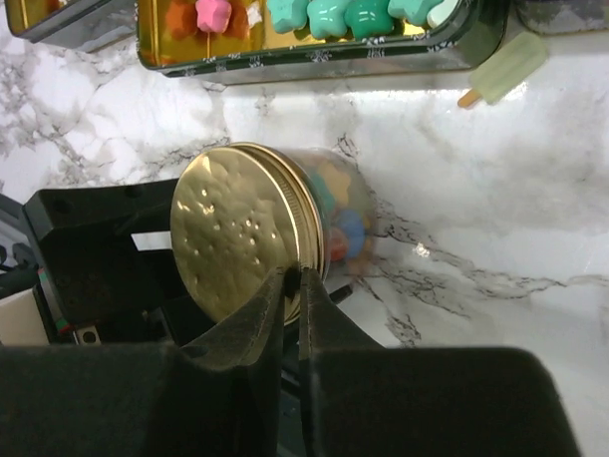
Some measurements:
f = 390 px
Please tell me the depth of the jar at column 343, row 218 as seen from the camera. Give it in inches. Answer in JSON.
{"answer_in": 6.8}
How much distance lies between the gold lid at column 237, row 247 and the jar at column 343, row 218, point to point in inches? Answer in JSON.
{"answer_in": 1.9}
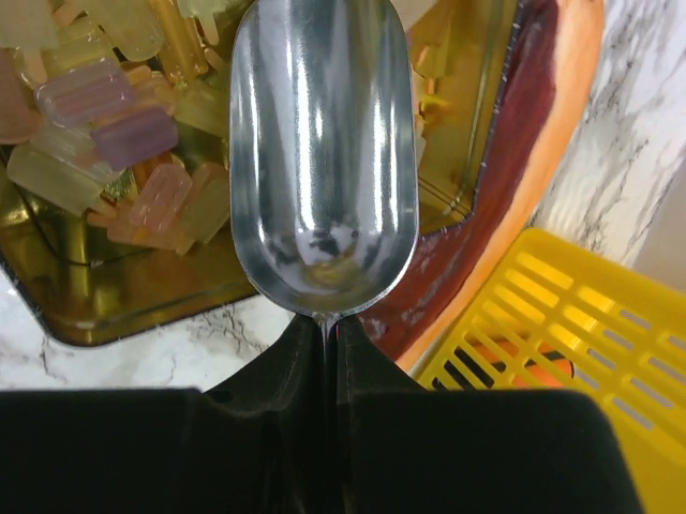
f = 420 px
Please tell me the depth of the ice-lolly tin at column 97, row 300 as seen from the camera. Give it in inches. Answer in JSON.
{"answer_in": 5.8}
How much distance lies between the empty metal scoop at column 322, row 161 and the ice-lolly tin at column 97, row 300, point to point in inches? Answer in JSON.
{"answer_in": 3.8}
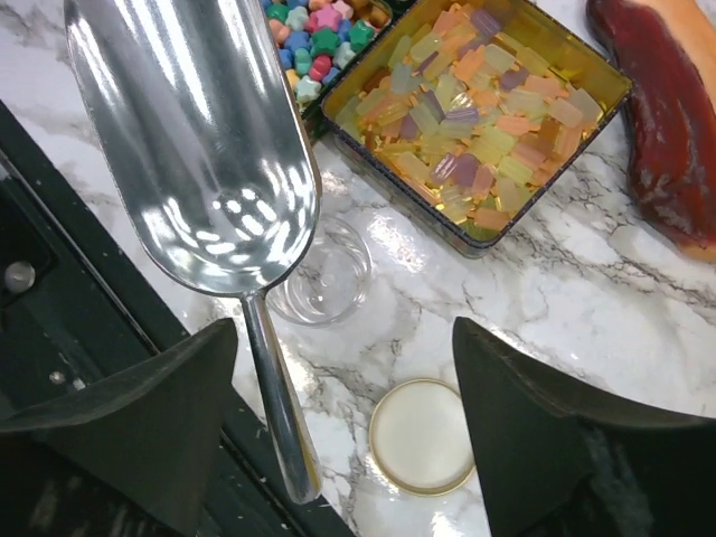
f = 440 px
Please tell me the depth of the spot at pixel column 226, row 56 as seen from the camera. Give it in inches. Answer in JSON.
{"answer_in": 4.7}
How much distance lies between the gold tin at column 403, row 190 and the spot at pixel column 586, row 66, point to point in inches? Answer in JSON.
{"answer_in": 6.9}
